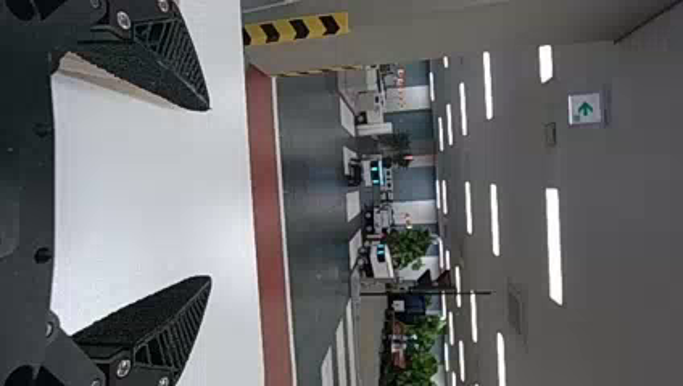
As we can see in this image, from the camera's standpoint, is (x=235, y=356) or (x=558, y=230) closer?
(x=235, y=356)

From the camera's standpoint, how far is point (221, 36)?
1.676 feet

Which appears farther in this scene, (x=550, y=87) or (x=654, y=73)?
(x=550, y=87)

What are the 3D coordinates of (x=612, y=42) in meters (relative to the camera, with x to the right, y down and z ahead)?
(1.989, -1.115, 2.589)

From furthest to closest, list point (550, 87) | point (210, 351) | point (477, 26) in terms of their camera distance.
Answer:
point (550, 87), point (477, 26), point (210, 351)

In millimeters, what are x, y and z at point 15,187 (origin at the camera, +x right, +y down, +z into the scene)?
(-92, -1, 96)

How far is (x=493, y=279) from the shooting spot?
6551 millimetres

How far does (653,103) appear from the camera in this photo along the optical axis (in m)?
2.244

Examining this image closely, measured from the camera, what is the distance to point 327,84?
18.130 feet

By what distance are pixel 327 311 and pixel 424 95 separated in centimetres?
630.2

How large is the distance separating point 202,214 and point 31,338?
35.1cm

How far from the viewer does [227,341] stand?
48.3 cm

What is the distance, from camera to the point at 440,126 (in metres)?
8.595

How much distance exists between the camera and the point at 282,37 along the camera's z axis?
218.5 cm

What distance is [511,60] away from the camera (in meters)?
4.827

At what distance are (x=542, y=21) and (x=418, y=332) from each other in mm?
10271

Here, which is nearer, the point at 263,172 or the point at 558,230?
the point at 263,172

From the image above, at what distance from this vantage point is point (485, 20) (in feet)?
6.943

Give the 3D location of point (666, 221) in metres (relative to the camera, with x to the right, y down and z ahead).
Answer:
(2.027, 0.189, 2.201)

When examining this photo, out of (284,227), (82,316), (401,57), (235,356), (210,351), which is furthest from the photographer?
(284,227)

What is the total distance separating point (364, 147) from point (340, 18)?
7.225 m

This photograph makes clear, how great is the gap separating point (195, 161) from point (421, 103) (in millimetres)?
9048

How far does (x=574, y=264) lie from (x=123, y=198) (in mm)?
4036
